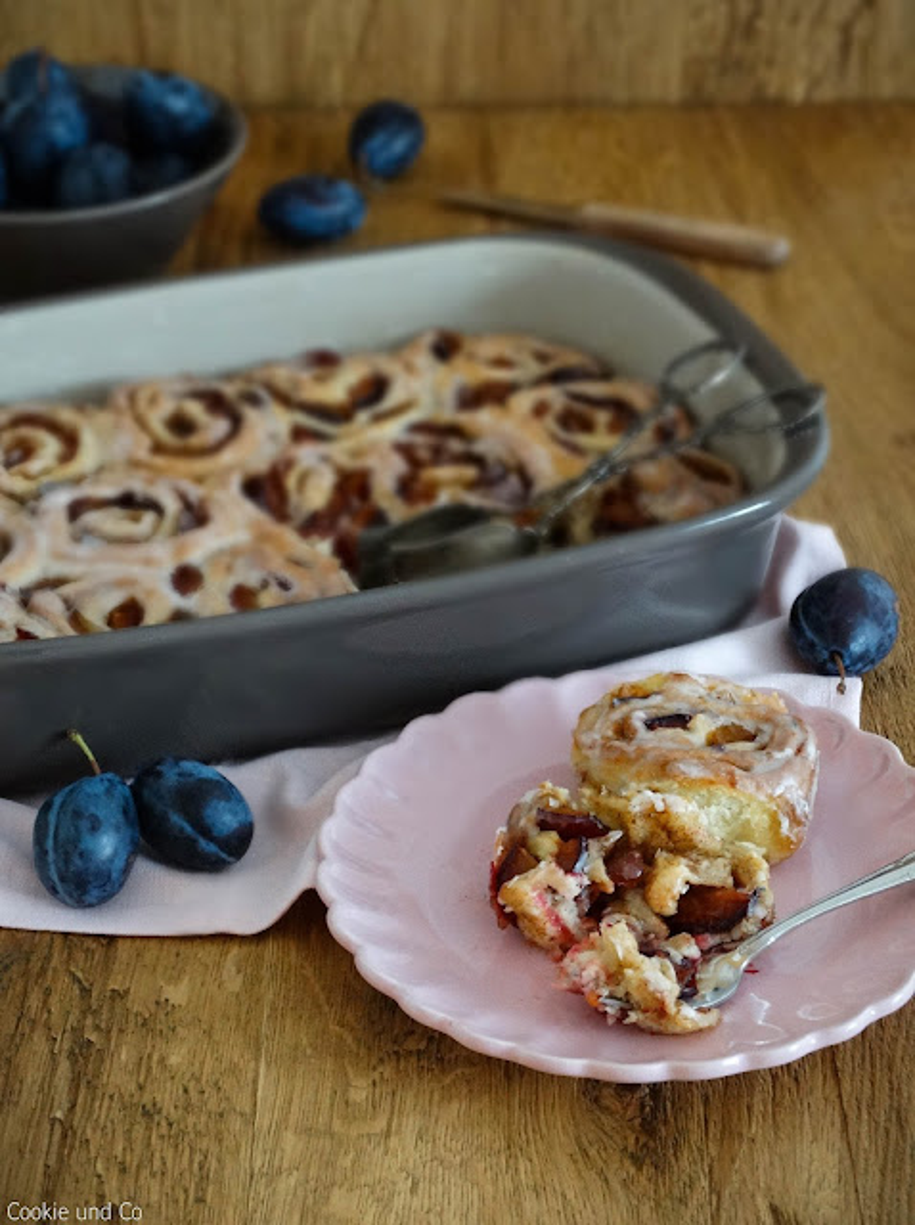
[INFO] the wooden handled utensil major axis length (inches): 6.8
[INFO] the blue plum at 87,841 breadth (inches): 1.3
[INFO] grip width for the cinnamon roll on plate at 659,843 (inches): 3.2
